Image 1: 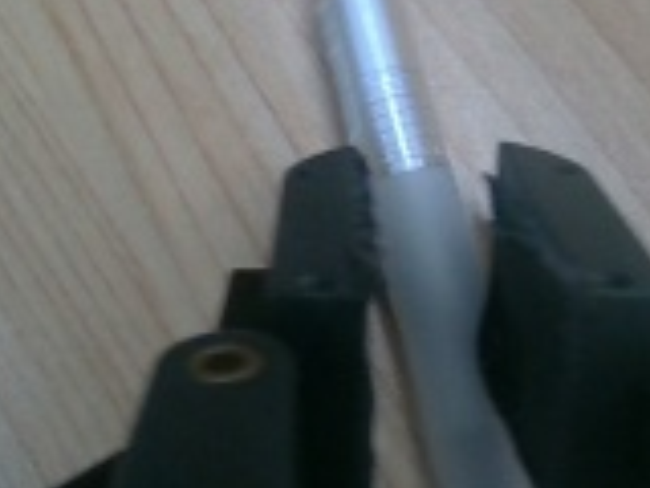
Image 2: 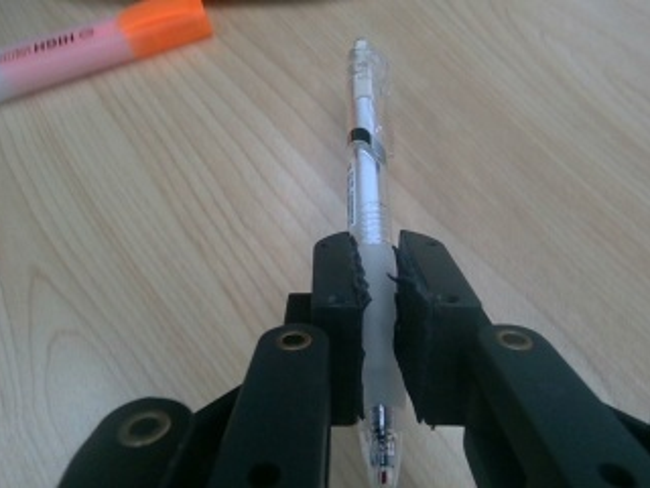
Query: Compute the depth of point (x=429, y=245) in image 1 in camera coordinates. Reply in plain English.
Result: The camera is separated from point (x=429, y=245) in image 1 by 95 mm.
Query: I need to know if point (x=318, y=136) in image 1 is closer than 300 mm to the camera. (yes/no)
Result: Yes
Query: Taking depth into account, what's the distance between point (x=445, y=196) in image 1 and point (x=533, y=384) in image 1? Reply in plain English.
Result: distance from point (x=445, y=196) in image 1 to point (x=533, y=384) in image 1 is roughly 26 mm
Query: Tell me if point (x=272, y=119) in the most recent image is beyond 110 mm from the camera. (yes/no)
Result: Yes
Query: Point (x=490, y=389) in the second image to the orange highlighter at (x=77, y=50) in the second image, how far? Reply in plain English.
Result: The estimated distance from the orange highlighter at (x=77, y=50) in the second image to point (x=490, y=389) in the second image is 229 mm.
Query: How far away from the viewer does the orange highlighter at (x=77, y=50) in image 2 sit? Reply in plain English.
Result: The range from the camera to the orange highlighter at (x=77, y=50) in image 2 is 207 mm.
